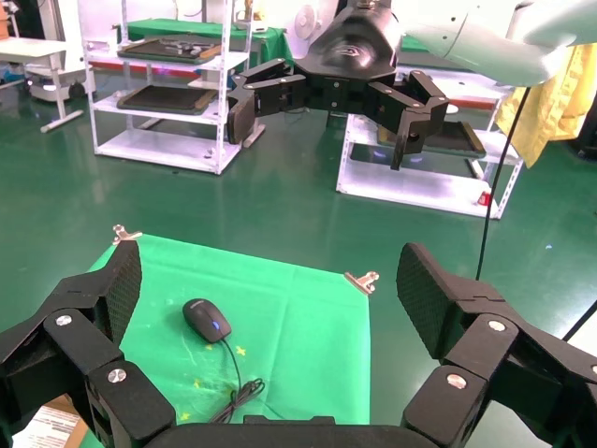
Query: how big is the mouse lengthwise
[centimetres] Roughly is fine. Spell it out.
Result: nine centimetres
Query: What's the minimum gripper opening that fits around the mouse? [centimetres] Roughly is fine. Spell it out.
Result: five centimetres
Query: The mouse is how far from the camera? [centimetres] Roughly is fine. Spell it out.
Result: sixty-nine centimetres
